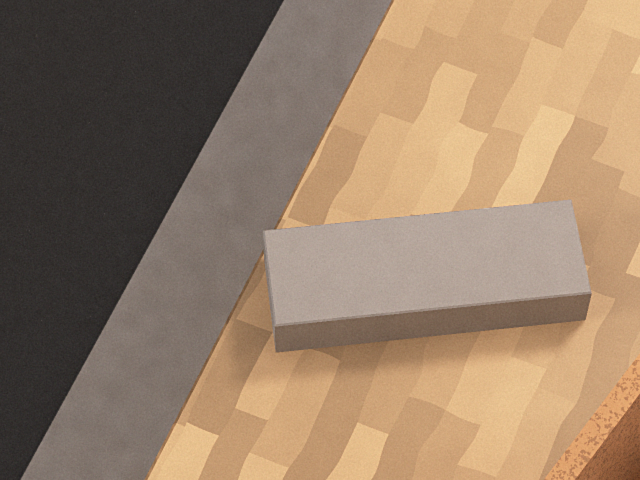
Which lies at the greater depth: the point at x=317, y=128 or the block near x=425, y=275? point at x=317, y=128
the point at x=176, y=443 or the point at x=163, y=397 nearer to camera point at x=176, y=443
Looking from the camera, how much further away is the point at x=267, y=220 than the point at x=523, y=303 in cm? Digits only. 104
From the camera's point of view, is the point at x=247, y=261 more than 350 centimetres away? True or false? False.
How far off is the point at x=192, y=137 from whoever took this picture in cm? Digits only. 212
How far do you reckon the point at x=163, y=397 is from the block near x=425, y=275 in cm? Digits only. 97
